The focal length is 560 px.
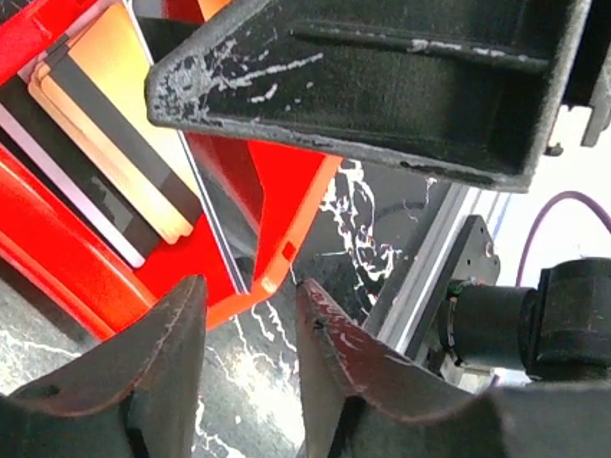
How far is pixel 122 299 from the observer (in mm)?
196

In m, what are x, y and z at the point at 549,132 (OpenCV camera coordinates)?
(0.045, -0.018, 0.107)

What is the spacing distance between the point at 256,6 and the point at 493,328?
366mm

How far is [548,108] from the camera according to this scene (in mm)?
105

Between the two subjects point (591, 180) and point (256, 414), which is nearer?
point (256, 414)

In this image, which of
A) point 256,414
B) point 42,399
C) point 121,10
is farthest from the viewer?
point 256,414

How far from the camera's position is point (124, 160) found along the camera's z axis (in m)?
0.214

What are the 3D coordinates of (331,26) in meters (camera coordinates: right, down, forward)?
(0.005, -0.040, 0.111)

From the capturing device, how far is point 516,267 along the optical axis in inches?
22.93

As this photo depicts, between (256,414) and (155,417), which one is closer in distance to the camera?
(155,417)

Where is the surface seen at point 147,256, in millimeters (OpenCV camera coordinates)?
(-66, 11, 229)

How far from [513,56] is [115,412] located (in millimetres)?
90

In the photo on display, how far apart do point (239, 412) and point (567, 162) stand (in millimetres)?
559

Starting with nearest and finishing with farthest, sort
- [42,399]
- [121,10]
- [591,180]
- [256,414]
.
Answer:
[42,399] < [121,10] < [256,414] < [591,180]

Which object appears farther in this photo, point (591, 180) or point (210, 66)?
point (591, 180)

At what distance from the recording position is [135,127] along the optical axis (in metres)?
0.219

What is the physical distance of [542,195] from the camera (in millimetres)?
653

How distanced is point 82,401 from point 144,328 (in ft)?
0.119

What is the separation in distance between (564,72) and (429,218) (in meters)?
0.363

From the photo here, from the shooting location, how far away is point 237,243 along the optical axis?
15.1 cm

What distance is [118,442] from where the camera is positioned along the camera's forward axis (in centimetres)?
6.1

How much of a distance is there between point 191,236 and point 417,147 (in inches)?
5.55

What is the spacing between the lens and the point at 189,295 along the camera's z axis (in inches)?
5.00
